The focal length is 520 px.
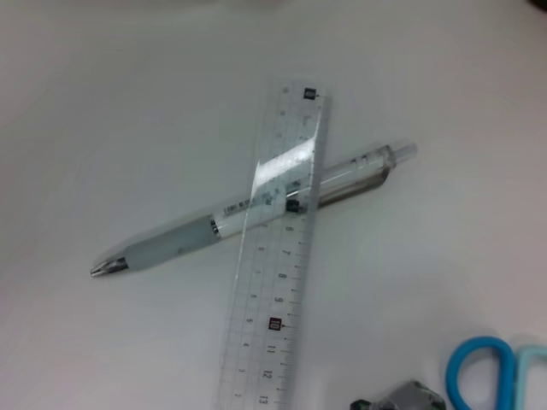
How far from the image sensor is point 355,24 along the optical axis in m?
0.251

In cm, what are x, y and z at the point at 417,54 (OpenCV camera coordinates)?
(6.5, -7.2, 24.7)

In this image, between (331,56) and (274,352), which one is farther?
(331,56)

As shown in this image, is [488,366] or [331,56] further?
[331,56]

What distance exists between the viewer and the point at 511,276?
0.727ft

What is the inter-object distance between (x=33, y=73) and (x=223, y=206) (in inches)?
4.40

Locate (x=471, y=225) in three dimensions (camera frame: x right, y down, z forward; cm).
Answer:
(8.4, 0.9, 22.7)

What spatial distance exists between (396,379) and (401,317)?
0.082ft

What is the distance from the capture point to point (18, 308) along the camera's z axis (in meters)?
0.220

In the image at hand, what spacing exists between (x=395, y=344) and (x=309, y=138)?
9.7 cm

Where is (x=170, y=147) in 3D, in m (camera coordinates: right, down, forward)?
(-0.050, -0.027, 0.236)

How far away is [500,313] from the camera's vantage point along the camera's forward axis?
0.218 metres

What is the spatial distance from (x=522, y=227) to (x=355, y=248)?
73 millimetres

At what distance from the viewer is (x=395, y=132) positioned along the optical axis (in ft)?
0.778

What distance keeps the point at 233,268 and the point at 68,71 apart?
12.3 cm

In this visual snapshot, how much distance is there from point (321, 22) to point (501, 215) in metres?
0.123

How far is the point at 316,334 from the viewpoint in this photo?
0.711 feet

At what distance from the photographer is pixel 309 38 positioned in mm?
249

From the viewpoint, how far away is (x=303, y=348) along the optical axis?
21.5cm

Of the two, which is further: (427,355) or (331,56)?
(331,56)

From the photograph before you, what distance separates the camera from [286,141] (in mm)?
236
